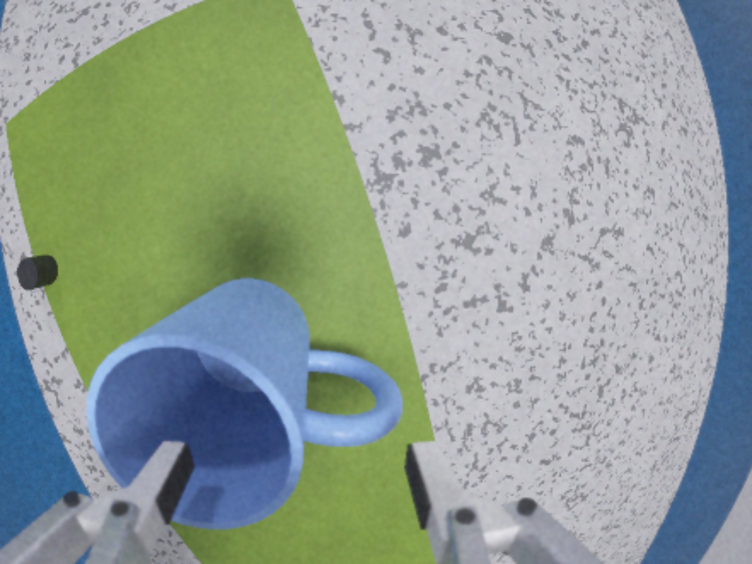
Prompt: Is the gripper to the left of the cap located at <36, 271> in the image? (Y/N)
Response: N

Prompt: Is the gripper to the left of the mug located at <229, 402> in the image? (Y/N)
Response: N

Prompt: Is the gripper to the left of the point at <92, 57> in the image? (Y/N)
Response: N

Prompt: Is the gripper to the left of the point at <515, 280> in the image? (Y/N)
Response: Y

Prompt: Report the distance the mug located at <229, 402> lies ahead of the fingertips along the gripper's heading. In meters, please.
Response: 0.077m

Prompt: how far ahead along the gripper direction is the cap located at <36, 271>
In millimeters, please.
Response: 78mm

